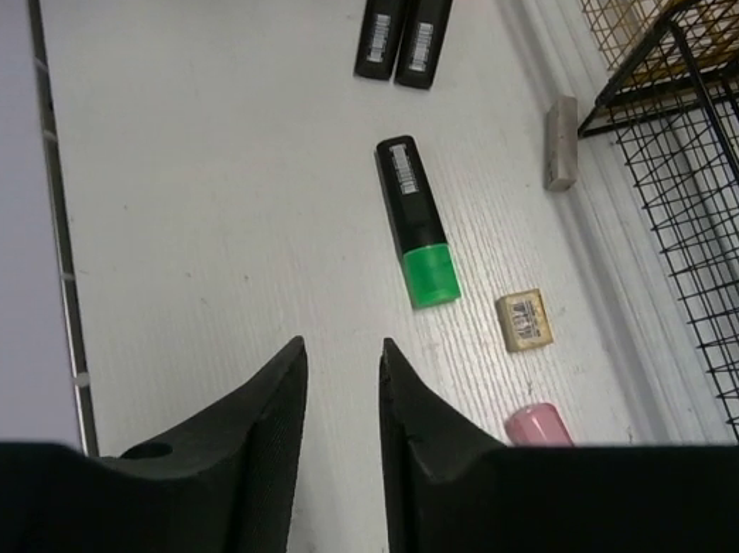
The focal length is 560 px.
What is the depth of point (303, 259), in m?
0.334
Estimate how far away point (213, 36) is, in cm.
36.7
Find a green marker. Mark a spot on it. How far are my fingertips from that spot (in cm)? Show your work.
Where the fingertips would meet: pixel (342, 351), depth ≈ 14.9 cm
Green marker: pixel (429, 273), depth ≈ 31.5 cm
Forward = object depth - fingertip depth = 31.5 - 14.9 = 16.6 cm
Right of the fingertips ≈ 4.3 cm
Down from the fingertips ≈ -2.6 cm
Total distance = √(forward² + right² + down²) = √(16.6² + 4.3² + (-2.6)²) = 17.3 cm
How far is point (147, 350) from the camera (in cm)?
32.5
